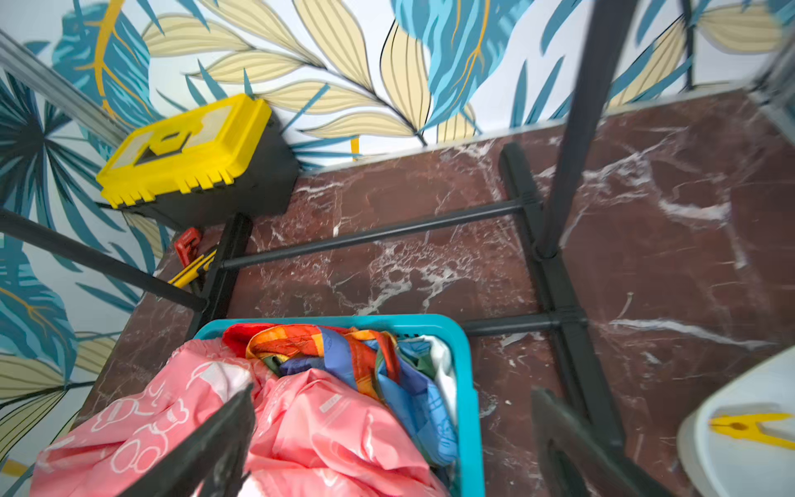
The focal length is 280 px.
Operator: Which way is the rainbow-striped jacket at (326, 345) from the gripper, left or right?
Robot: Should be left.
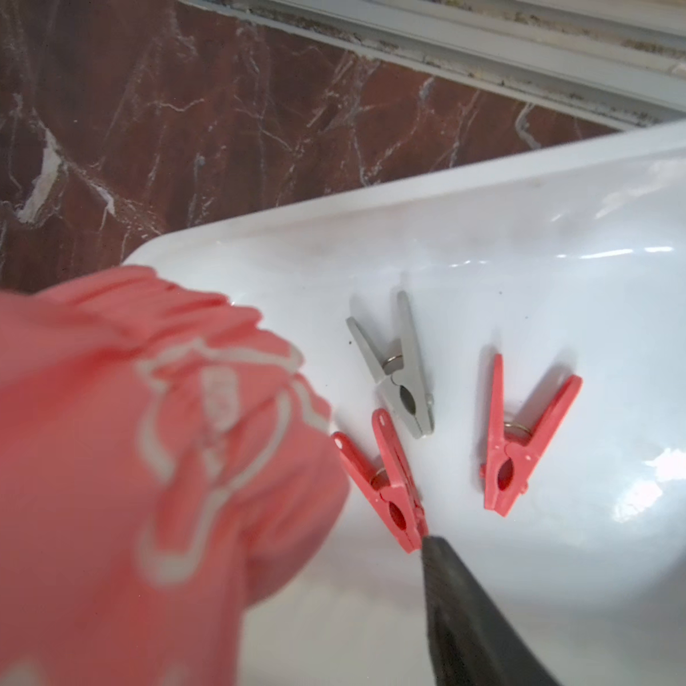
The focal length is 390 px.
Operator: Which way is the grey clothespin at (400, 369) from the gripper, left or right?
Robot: Should be right.
